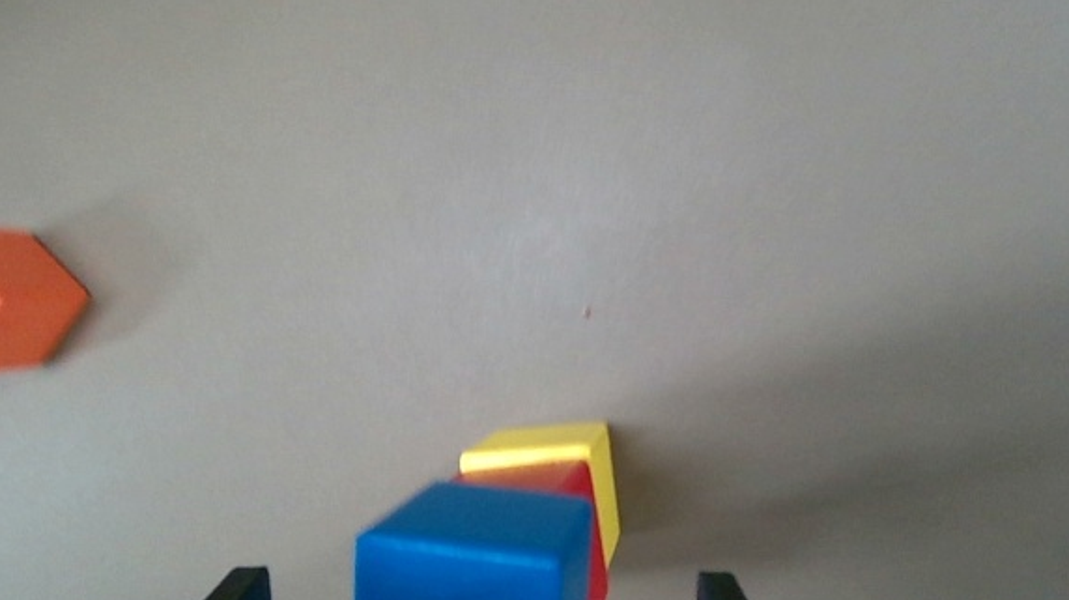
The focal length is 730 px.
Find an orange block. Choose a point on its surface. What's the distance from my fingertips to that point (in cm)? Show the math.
Where the fingertips would meet: pixel (491, 591), depth ≈ 16.4 cm
Orange block: pixel (2, 300), depth ≈ 30.5 cm
Forward = object depth - fingertip depth = 30.5 - 16.4 = 14.1 cm
Right of the fingertips ≈ -21.8 cm
Down from the fingertips ≈ -7.2 cm
Distance = √(forward² + right² + down²) = √(14.1² + (-21.8)² + (-7.2)²) = 26.9 cm
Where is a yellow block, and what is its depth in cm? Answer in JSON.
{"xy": [550, 440], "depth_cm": 27.2}
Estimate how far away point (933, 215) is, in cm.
27.0
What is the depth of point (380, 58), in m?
0.32
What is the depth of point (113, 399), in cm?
35.6
